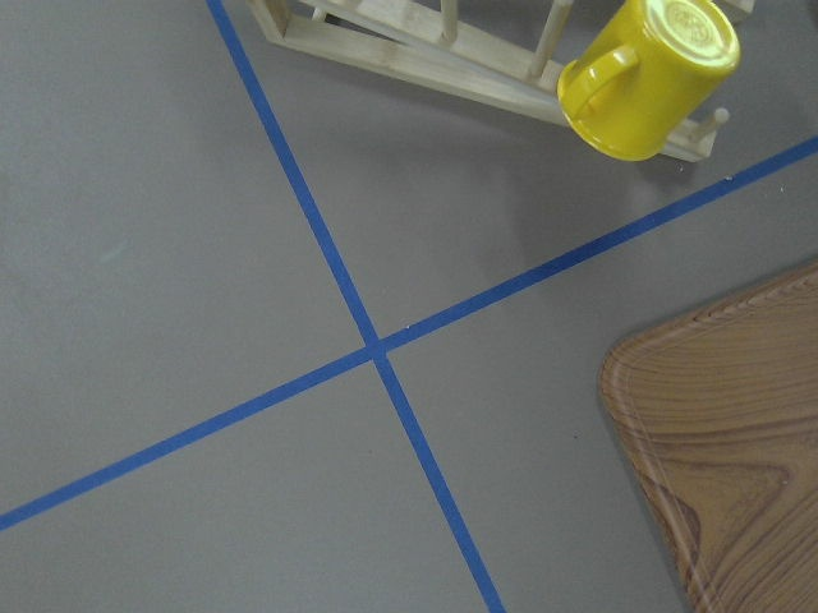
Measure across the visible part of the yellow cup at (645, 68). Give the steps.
Actual span ≈ 6.5 cm
Edges: (603, 29), (692, 111)
Apparent span = √((692 − 603)² + (111 − 29)²) = 121 px
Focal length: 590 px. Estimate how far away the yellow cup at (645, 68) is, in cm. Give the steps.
Distance from the camera = focal length × actual span ÷ apparent span = 590 × 6.5 ÷ 121 = 31.7 cm
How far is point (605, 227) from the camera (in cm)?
40.4
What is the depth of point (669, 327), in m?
0.39
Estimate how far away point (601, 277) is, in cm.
40.3
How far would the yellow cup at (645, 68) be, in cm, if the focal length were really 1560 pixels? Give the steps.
Distance from the camera = focal length × actual span ÷ apparent span = 1560 × 6.5 ÷ 121 = 83.8 cm
